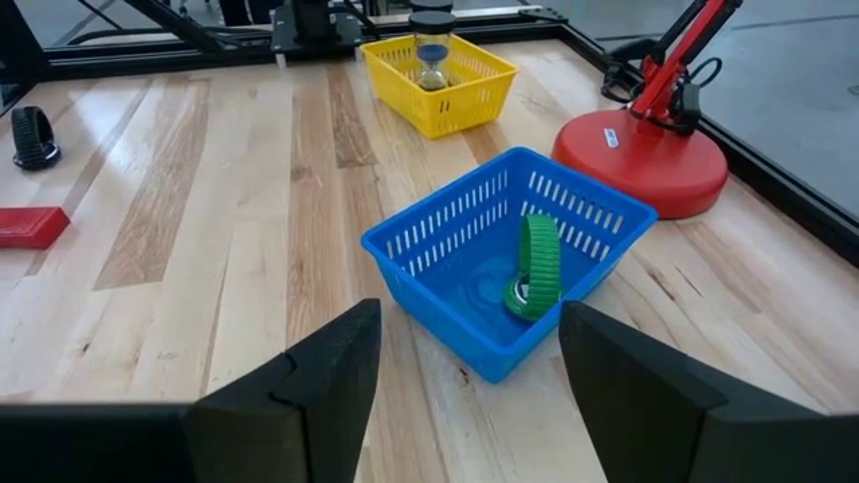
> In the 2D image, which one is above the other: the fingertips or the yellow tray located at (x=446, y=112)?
the yellow tray located at (x=446, y=112)
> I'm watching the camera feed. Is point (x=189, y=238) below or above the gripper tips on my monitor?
above
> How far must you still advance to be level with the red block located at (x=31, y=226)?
approximately 21.6 centimetres
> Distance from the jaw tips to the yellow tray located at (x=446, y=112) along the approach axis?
approximately 34.7 centimetres
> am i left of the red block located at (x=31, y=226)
nope
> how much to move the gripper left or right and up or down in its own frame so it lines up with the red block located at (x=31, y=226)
left: 31.3 centimetres / down: 4.7 centimetres
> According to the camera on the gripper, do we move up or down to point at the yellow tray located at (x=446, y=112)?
up
